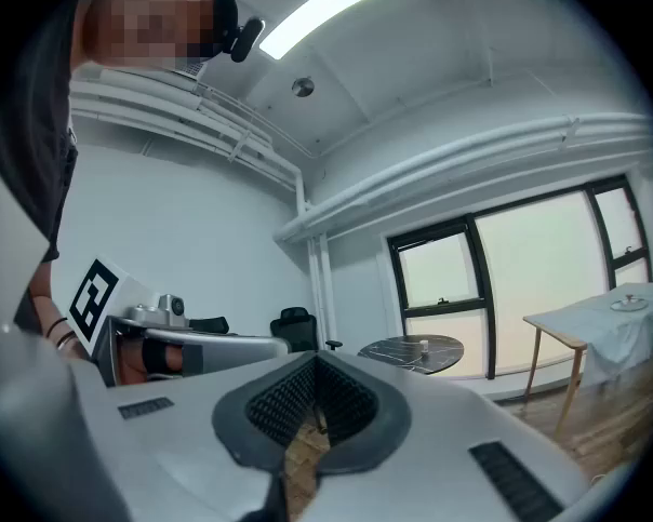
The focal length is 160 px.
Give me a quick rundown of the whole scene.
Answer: Wide-angle view of a white room with exposed pipes along the walls and black-framed windows on the right. A person in a dark shirt stands at the left next to some grey and white equipment with a square tag, and the dark gripper fingers are at the bottom centre. There's also a dark-topped table, a black chair, and a wooden-legged table with a light blue cloth.
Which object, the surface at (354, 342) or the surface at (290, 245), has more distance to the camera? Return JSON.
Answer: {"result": "surface at (290, 245)"}
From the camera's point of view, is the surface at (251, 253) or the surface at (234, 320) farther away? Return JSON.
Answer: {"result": "surface at (251, 253)"}
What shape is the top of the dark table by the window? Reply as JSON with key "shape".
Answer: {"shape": "oval"}
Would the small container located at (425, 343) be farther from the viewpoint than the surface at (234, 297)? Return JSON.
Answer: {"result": false}
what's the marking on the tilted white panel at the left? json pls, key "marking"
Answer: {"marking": "black and white square fiducial-style tag"}
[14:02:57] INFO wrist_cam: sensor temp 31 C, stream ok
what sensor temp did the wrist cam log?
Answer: 31 C
